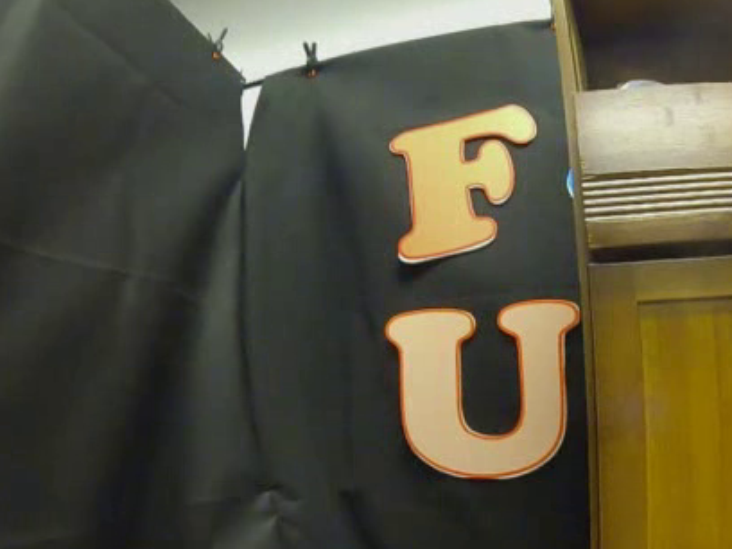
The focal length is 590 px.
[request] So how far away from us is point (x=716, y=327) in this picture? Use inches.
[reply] 13.2 in
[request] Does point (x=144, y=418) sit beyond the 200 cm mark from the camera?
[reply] no
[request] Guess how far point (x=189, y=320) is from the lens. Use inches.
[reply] 36.3 in
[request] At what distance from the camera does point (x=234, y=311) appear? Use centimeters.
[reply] 101.5 cm
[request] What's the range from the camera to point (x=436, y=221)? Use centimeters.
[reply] 101.6 cm
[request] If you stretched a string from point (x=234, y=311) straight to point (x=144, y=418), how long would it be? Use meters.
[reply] 0.303 m
